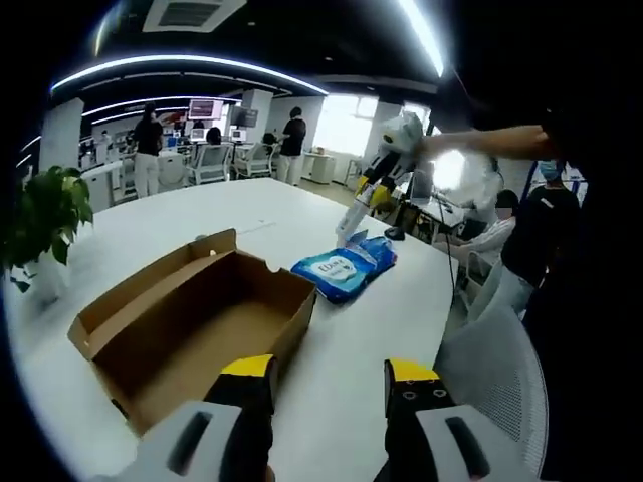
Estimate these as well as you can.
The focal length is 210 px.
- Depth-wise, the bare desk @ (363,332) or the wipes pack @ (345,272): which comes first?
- The bare desk
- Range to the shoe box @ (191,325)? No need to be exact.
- Approx. 10 in
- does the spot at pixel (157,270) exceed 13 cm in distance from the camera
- Yep
